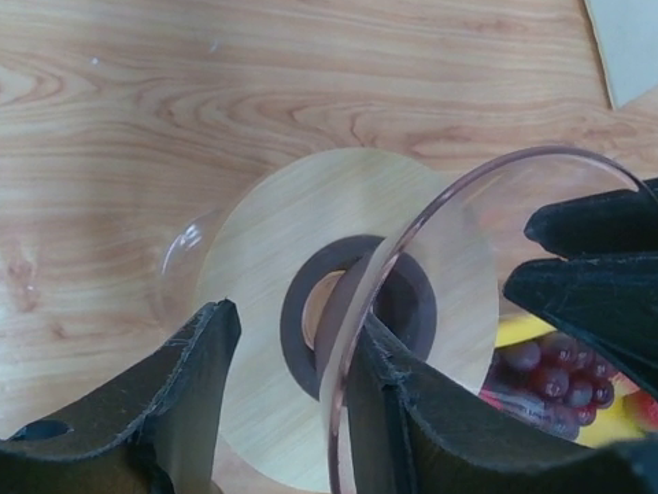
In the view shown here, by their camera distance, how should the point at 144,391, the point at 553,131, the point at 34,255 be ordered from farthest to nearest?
the point at 553,131
the point at 34,255
the point at 144,391

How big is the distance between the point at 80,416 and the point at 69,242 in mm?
241

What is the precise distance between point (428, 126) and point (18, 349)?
273 millimetres

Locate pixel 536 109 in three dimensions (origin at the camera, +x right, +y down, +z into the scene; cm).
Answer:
(14.5, -9.7, 42.5)

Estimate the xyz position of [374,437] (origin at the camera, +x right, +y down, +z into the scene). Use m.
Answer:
(0.007, 0.030, 0.093)

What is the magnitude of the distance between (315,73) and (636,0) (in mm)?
265

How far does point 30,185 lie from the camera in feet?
0.934

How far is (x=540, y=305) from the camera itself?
164 millimetres

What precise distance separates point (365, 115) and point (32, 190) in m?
0.195

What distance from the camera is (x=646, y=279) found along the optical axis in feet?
0.463

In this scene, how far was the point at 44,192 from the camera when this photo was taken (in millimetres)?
288

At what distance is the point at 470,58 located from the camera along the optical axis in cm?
39.8

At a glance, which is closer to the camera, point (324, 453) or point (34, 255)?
point (324, 453)

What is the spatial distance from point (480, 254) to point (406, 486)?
16.2cm

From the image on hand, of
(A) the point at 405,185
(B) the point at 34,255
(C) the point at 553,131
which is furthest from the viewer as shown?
(C) the point at 553,131

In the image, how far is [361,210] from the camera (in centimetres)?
20.3

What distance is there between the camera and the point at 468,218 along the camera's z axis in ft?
0.717

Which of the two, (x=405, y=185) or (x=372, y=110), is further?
(x=372, y=110)

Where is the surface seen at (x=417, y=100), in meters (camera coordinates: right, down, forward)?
(0.056, -0.093, 0.382)

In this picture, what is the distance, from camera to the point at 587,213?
0.169 meters

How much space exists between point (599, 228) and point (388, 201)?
0.067 m

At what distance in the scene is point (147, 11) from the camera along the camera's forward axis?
30.5 cm

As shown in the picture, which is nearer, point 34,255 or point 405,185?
point 405,185
